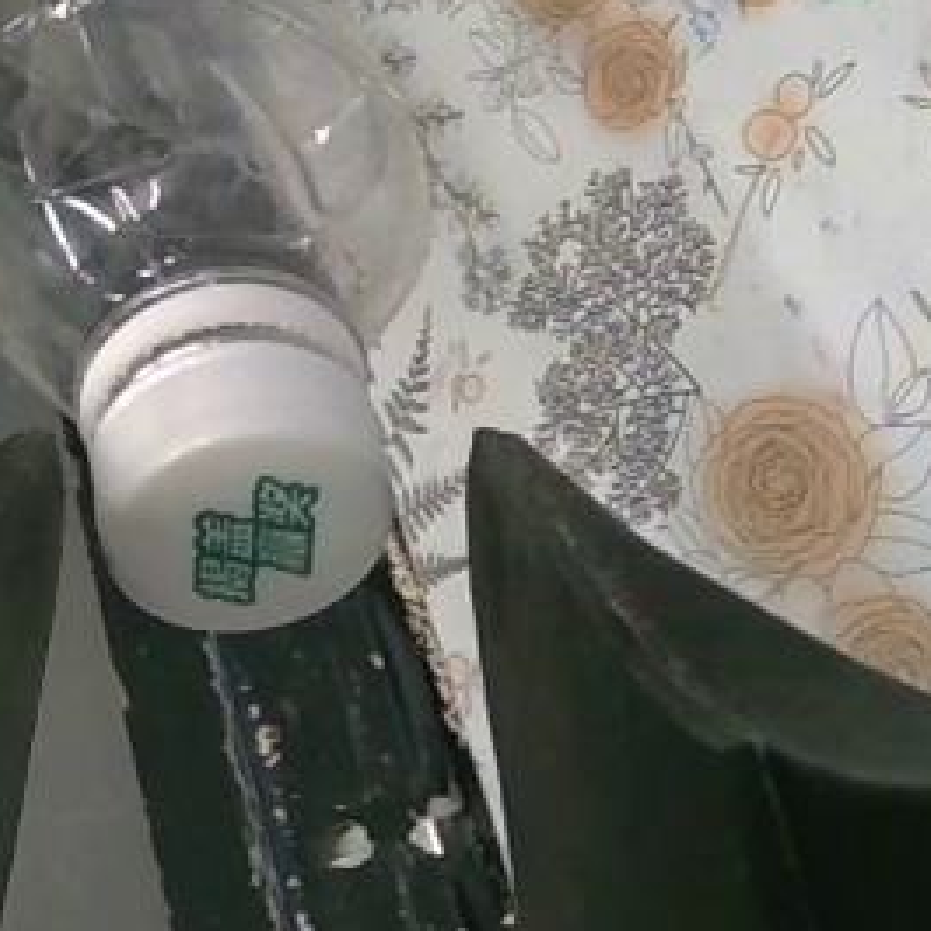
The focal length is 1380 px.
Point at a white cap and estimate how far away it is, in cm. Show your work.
Location: (225, 414)
Opposite edges: (203, 284), (267, 625)
Size in pixels = sqrt((267 - 203)^2 + (625 - 284)^2) = 347 px
True size ≈ 3.5 cm
Distance from the camera = focal length * true size / size in pixels = 1380 * 3.5 / 347 = 13.9 cm
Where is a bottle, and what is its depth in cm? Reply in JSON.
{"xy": [180, 159], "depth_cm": 15.4}
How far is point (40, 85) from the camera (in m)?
0.17
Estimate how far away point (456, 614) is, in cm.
35.9
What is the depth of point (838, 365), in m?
0.29
